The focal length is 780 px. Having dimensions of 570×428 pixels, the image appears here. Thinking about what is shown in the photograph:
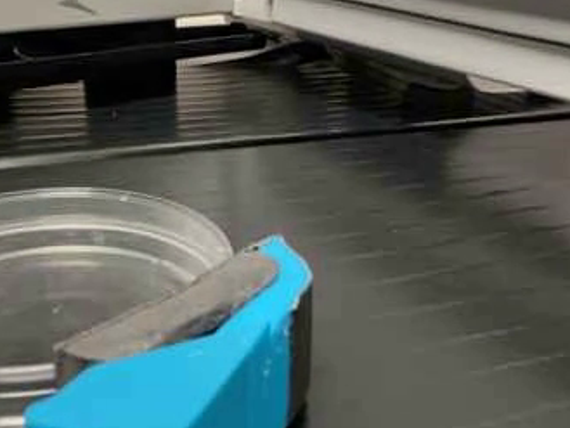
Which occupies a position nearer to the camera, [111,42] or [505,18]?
[505,18]

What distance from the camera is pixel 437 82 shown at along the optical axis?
430 mm

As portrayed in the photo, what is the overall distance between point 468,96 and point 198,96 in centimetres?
15.0

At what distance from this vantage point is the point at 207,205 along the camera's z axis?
0.28 metres

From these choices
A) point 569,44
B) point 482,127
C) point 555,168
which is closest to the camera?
point 569,44

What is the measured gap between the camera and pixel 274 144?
0.36m

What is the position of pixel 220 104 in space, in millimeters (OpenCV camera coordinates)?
(-34, -58, 411)

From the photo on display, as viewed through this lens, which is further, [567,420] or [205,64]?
[205,64]

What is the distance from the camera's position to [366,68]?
0.47 m

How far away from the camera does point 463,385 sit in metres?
0.19

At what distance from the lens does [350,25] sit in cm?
38.4

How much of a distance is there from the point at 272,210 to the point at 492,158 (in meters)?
0.12

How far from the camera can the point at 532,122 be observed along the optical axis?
0.40m

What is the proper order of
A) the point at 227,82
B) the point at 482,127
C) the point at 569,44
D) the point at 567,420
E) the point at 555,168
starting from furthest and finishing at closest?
the point at 227,82
the point at 482,127
the point at 555,168
the point at 569,44
the point at 567,420

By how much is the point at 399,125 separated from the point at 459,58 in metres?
0.06

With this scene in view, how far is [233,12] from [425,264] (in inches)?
10.51

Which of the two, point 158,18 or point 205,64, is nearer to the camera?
point 158,18

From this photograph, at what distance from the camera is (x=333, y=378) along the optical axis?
0.615 feet

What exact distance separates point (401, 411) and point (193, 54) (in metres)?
0.30

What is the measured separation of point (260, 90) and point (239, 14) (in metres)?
0.05

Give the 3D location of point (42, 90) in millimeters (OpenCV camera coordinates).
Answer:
(-131, -67, 418)

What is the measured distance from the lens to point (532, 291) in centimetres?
23.2

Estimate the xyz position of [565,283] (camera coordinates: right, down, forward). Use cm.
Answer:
(8.4, 2.1, 23.7)
